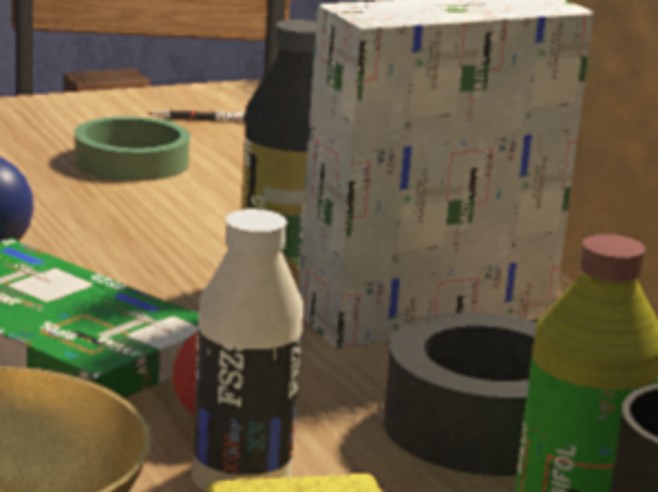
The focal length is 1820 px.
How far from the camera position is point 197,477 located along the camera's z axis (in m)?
0.96

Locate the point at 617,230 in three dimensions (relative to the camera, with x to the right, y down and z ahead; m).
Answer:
(0.237, -0.012, 1.516)

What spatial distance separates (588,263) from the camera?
89.3 cm

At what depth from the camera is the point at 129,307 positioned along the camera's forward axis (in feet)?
3.67

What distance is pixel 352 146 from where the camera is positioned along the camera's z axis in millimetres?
1088

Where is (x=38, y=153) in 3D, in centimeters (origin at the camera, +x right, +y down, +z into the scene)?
(-23.1, -7.4, 145.2)

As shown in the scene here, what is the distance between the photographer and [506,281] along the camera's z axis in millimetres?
1179

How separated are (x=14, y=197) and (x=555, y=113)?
359mm

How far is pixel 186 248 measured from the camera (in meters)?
1.28

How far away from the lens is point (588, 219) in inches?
61.14

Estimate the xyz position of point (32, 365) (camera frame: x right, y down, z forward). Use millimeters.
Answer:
(-173, 69, 1058)

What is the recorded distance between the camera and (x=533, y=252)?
1.18 m

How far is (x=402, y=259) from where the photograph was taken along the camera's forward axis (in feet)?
3.72
